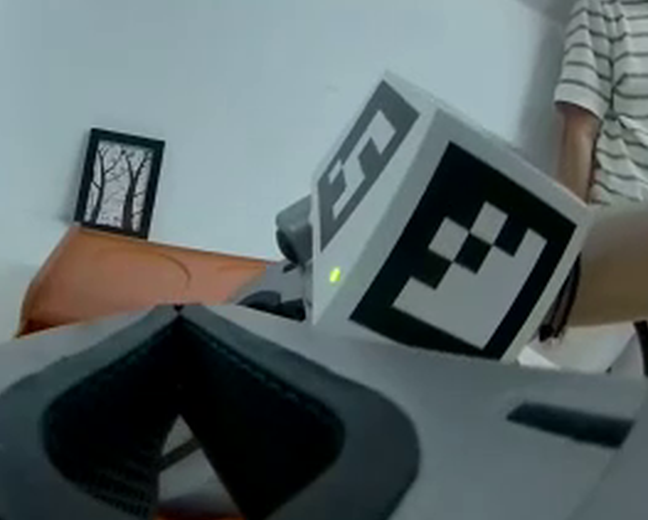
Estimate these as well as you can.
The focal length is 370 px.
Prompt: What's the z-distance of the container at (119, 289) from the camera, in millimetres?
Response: The distance between the lens and the container at (119, 289) is 248 millimetres.

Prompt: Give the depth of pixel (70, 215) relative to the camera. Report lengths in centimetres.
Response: Pixel (70, 215) lies at roughly 46 centimetres from the camera.

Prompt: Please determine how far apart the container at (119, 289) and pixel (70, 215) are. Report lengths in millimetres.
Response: Taking depth into account, the container at (119, 289) and pixel (70, 215) are 319 millimetres apart.

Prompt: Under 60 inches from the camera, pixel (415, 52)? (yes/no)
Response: yes

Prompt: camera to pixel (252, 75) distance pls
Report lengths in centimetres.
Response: The camera sees pixel (252, 75) at a depth of 51 centimetres.

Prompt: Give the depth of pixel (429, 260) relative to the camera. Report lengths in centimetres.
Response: The range from the camera to pixel (429, 260) is 10 centimetres.

